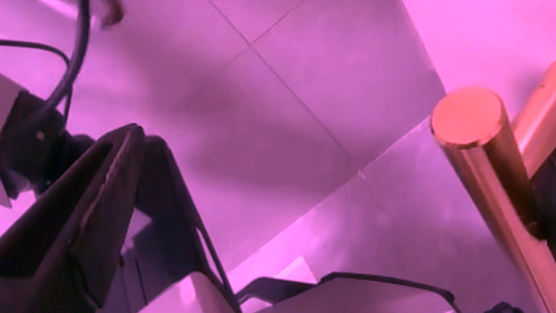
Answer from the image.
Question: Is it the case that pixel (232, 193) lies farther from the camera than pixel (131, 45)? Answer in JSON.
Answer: {"value": true}

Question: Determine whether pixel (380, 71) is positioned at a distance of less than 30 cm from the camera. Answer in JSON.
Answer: {"value": false}

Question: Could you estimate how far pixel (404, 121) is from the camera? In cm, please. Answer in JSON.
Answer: {"value_cm": 84.8}

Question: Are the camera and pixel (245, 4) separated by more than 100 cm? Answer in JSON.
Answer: {"value": false}

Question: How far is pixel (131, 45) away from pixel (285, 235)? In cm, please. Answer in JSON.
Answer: {"value_cm": 52.1}

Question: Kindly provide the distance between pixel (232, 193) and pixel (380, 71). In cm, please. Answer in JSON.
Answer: {"value_cm": 33.2}

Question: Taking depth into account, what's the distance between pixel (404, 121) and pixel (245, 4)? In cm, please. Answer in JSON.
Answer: {"value_cm": 39.0}

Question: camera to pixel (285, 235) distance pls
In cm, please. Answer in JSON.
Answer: {"value_cm": 97.2}

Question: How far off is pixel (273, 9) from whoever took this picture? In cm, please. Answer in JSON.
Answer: {"value_cm": 61.6}

